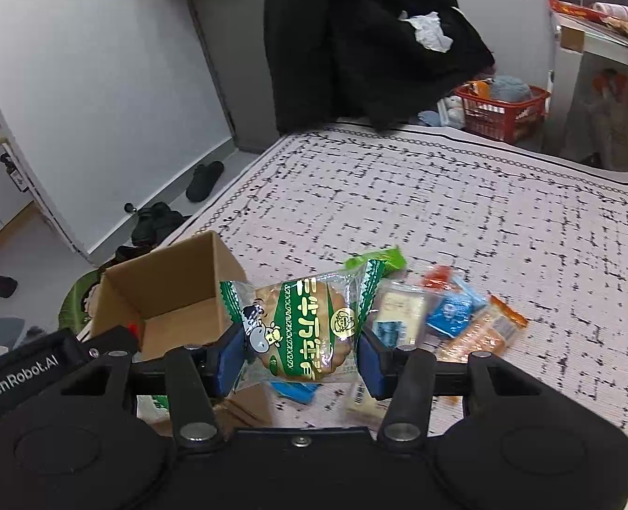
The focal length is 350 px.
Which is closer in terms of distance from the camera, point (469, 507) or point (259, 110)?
point (469, 507)

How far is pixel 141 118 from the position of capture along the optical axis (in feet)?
3.990

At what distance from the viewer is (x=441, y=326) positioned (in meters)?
0.299

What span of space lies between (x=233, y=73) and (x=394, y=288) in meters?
1.387

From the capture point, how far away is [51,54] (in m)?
0.795

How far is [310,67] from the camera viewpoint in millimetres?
536

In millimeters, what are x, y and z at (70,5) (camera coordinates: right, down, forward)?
(-864, -898, 762)

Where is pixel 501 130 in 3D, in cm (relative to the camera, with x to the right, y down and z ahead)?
(32.2, -21.0, 50.5)

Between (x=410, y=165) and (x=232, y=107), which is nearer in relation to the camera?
(x=410, y=165)

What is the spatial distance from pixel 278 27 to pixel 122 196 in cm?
105.0

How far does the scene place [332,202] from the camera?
1.590ft

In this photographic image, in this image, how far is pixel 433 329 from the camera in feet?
0.989

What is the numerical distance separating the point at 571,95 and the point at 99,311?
0.754 metres

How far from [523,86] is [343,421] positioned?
26.11 inches

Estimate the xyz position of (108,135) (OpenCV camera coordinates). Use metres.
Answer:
(-0.798, -0.464, 1.121)

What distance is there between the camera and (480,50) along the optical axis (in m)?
0.600

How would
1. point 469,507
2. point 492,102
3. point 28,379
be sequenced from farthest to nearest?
point 492,102, point 28,379, point 469,507

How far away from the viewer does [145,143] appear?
127.4 centimetres

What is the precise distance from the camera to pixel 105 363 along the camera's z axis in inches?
3.04

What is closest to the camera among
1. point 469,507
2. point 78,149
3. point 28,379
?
point 469,507

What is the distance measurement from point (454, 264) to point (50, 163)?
1305 mm

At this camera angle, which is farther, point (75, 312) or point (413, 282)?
point (75, 312)

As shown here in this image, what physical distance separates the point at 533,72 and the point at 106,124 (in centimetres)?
144.3
